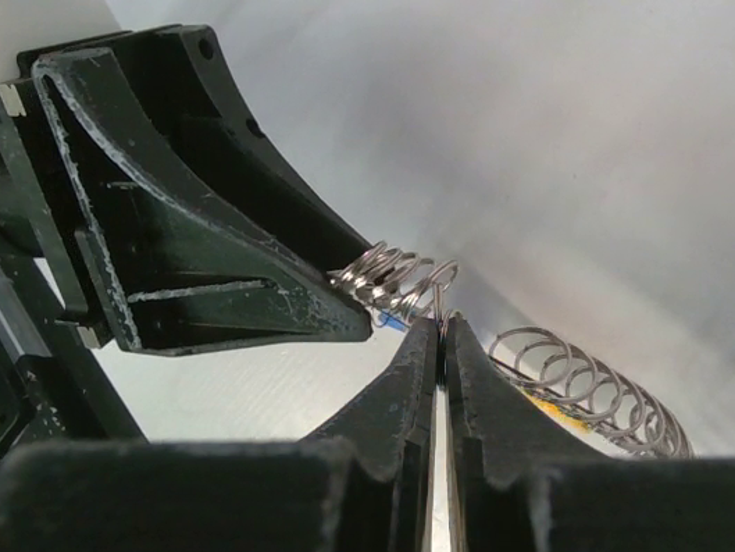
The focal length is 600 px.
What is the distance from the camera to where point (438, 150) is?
30.6 cm

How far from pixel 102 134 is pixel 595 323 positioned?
195mm

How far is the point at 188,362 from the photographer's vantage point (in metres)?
0.355

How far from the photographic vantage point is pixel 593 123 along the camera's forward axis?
269mm

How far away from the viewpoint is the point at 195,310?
21.5 cm

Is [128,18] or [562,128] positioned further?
[128,18]

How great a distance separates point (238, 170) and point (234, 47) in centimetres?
21.2

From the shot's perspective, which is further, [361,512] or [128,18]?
[128,18]

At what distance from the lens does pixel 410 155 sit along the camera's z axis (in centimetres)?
31.4

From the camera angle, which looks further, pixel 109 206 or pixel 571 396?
pixel 571 396

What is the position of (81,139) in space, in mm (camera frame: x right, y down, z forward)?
(-83, -40, 186)

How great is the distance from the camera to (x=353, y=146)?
33.4 cm

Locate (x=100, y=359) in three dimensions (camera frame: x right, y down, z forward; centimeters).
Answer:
(-16.1, 5.1, 39.0)

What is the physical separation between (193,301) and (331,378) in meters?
0.110

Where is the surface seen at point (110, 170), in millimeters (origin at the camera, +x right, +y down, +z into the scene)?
(-77, -32, 193)

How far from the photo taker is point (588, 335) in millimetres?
248

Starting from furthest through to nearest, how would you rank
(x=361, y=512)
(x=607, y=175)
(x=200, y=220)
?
(x=607, y=175) > (x=200, y=220) > (x=361, y=512)

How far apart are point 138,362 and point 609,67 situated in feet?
1.013

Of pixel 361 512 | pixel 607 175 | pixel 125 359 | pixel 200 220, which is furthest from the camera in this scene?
pixel 125 359

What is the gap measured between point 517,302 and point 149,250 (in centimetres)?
15.3

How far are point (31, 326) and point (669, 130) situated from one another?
16.44 inches

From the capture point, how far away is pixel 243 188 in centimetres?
22.5

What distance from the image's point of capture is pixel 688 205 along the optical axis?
24.0 centimetres
